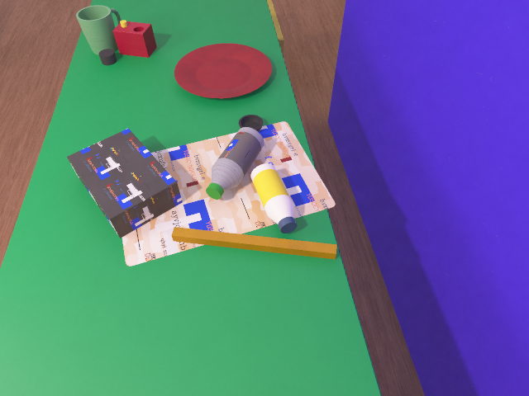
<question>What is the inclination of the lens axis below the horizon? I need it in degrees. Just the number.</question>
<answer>51</answer>
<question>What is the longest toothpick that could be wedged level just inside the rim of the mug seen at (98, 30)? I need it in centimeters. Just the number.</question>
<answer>7.7</answer>
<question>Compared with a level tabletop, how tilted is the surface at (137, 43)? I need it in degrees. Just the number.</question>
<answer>90</answer>
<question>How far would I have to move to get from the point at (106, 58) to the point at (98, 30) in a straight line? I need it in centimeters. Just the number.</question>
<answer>7.0</answer>
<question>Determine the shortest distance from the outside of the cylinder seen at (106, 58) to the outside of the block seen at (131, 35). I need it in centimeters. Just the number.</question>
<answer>2.0</answer>
